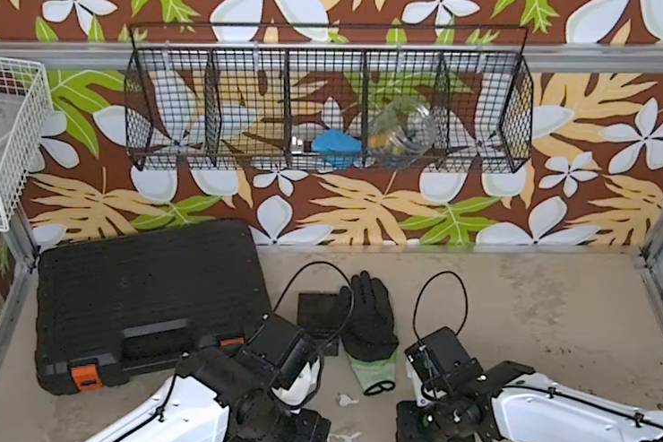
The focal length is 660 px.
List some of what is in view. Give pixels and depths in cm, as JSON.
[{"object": "black plastic tool case", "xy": [110, 308], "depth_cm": 107.1}, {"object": "black and green glove", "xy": [365, 299], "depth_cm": 113.2}, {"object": "small black box", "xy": [314, 315], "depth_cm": 106.1}, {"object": "blue object in basket", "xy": [336, 148], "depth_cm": 95.5}, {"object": "black wire basket", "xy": [227, 97], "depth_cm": 98.8}]
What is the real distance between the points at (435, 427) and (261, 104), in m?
0.54
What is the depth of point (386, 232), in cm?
124.1
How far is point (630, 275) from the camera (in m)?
1.21
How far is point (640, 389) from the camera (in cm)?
104.3
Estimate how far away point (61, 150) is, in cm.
109.7
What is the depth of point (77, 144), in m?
1.09
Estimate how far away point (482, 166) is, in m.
1.12
